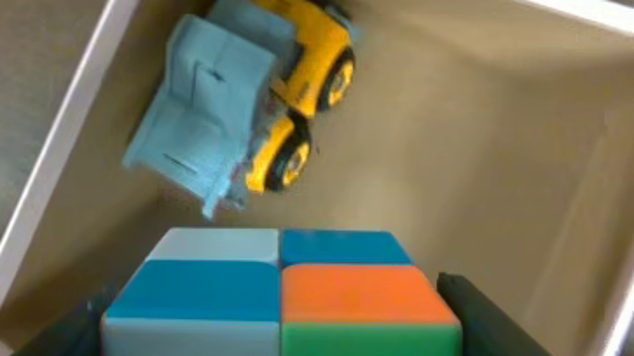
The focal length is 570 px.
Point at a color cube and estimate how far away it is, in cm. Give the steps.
Position in the image: (243, 339)
Edge pixels: (103, 323), (458, 323)
Apparent size = 458 - 103 = 355 px
Real size ≈ 4.7 cm
Distance = focal length * real size / apparent size = 570 * 4.7 / 355 = 7.5 cm
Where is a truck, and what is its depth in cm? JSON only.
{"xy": [259, 58], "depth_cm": 21.4}
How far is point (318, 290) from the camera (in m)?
0.08
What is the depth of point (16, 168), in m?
0.33
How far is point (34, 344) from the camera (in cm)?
7.0
